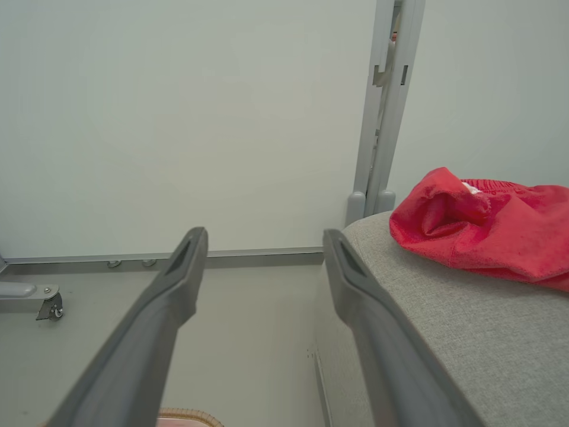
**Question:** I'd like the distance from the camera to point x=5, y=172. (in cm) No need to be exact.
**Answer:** 65 cm.

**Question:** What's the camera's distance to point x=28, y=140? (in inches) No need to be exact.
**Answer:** It's about 25 in away.

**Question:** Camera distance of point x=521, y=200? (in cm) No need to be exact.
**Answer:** Its depth is about 29 cm.

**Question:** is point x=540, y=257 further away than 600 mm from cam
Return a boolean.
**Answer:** false

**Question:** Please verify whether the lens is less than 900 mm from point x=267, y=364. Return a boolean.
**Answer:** true

